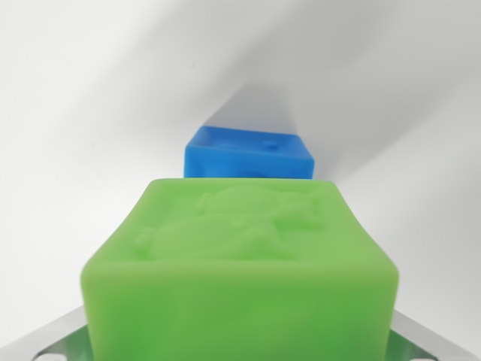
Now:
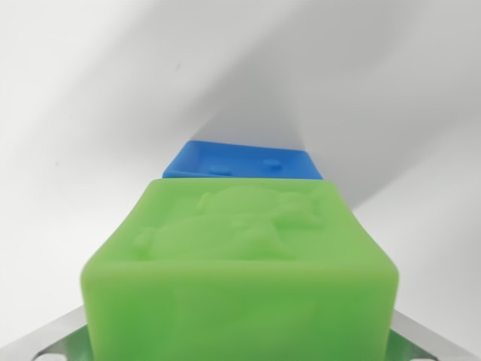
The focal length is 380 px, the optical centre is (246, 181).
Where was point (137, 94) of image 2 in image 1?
[160, 87]
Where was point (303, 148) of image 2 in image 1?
[296, 132]
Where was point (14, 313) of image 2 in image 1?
[54, 271]
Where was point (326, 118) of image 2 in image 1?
[314, 107]
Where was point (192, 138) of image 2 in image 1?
[204, 124]
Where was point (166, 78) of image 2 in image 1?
[184, 74]
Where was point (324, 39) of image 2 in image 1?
[312, 43]
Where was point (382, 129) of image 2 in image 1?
[360, 117]
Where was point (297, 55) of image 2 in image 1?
[291, 56]
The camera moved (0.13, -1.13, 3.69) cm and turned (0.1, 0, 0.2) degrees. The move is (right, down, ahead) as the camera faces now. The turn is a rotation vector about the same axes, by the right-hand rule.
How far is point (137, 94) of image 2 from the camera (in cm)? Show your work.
Same point in image 1: (160, 87)
Lens distortion: small
Corrected for the turn = (160, 87) rotated by (-0.1, 0, -0.2) degrees = (160, 88)
Parallax in x = 160 - 137 = 23 px
Pixels from centre = 160 - 246 = -86 px
Depth = (focal length * move right - pixels from centre * move ahead) / parallax = (380 * 0.13 - (-86) * 3.69) / 23 = (49.4 - (-317.34)) / 23 = 366.74 / 23 = 15.9 cm
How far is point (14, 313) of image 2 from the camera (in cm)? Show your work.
Same point in image 1: (54, 271)
Lens distortion: small
Corrected for the turn = (54, 271) rotated by (-0.1, 0, -0.2) degrees = (54, 272)
Parallax in y = 272 - 313 = -41 px
Pixels from centre = 272 - 181 = 91 px
Depth = (focal length * move down - pixels from centre * move ahead) / parallax = (380 * (-1.13) - 91 * 3.69) / (-41) = (-429.4 - 335.79) / (-41) = -765.19 / (-41) = 18.7 cm
